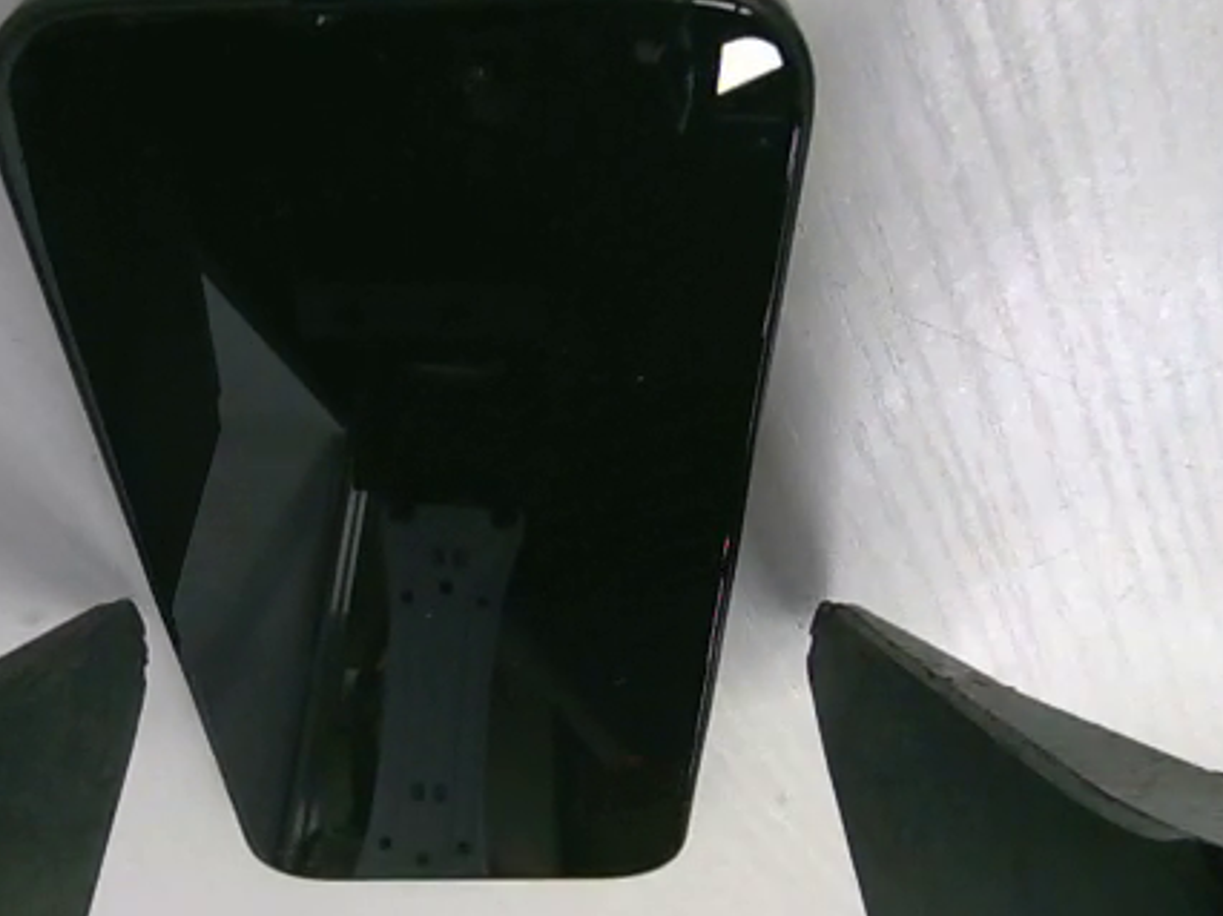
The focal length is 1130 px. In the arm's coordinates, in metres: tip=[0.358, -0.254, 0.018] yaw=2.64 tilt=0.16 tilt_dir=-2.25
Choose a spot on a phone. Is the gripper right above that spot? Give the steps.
Phone: pixel (409, 242)
Going straight down, the gripper lands at: (477, 627)
Gap right in the image ≈ -0.006 m
Gap up in the image ≈ 0.059 m
Image right, in the arm's axes = (cos(yaw), sin(yaw)) = (cos(2.64), sin(2.64)) = (-0.877, 0.481)
Image up, in the arm's axes = (-sin(yaw), cos(yaw)) = (-0.481, -0.877)
Move = gap right · image right + gap up · image up = -0.006 · (-0.877, 0.481) + 0.059 · (-0.481, -0.877) = (-0.023, -0.055) m
Goal = tip + move = (0.358, -0.254) + (-0.023, -0.055) = (0.335, -0.309) m
Distance to move = √((-0.023)² + (-0.055)²) = 0.060 m
Lined up (within 0.02 m)? 0.060 ≥ 0.02, so no
